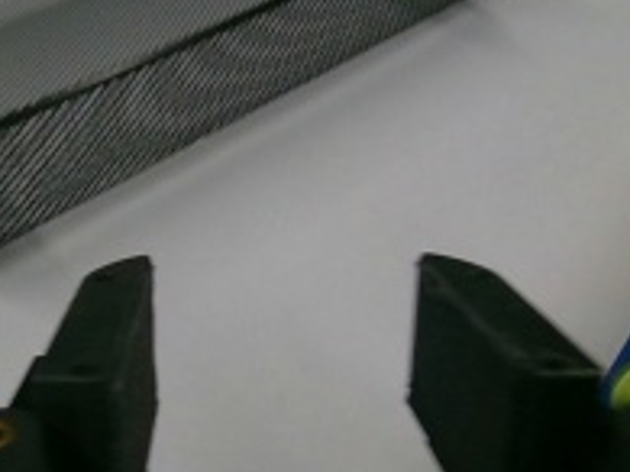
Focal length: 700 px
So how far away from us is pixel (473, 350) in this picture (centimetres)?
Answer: 8.3 cm.
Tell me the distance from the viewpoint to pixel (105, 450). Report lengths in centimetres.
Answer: 6.9 cm.
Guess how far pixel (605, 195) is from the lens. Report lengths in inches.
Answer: 11.6 in.
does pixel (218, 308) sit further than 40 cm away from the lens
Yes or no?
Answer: No.
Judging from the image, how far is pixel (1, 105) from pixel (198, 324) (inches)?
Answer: 6.2 in.
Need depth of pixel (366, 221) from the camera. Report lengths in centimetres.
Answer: 27.7 cm.
